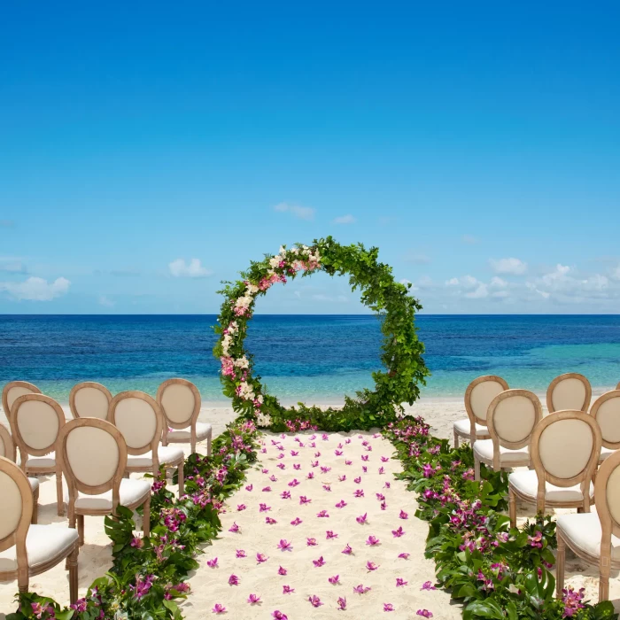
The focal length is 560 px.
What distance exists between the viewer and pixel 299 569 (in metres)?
4.05

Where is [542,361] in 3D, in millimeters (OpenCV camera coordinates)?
(12356, 2754, 29828)

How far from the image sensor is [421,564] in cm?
408

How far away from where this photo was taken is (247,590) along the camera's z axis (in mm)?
3758

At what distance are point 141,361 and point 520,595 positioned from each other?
29.9 m

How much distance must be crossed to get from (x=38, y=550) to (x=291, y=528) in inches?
85.8

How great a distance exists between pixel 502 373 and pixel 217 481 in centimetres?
2138

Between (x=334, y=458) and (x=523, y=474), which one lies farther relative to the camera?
(x=334, y=458)

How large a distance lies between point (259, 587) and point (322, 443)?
13.4ft

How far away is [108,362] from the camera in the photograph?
1176 inches

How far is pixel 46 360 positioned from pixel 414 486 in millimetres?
30223

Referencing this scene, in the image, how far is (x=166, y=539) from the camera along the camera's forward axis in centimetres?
412

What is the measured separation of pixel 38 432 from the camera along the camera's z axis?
5.27 metres

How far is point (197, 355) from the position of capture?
112ft

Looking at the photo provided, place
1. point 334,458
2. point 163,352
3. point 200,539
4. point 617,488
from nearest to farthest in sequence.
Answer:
point 617,488 < point 200,539 < point 334,458 < point 163,352

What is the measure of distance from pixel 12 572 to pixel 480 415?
479cm

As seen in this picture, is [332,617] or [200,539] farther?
[200,539]

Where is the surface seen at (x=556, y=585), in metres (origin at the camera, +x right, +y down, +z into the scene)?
(1.63, 1.83, 3.71)

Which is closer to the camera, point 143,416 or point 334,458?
point 143,416

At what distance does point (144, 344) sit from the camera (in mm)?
39750

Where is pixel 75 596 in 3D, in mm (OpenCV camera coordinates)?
(-1472, 1801, 3527)

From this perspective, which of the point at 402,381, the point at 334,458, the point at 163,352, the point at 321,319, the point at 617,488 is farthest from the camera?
the point at 321,319

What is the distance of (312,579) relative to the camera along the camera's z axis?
391 cm
